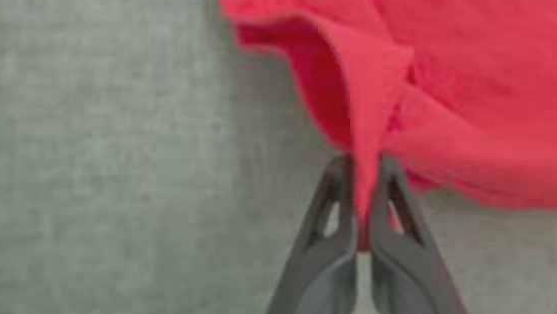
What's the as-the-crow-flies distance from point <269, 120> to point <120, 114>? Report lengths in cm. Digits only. 3.3
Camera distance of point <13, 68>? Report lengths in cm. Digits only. 10.3
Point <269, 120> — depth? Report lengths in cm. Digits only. 12.0
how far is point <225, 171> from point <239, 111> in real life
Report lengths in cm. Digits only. 1.4
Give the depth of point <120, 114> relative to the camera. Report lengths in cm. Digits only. 10.9
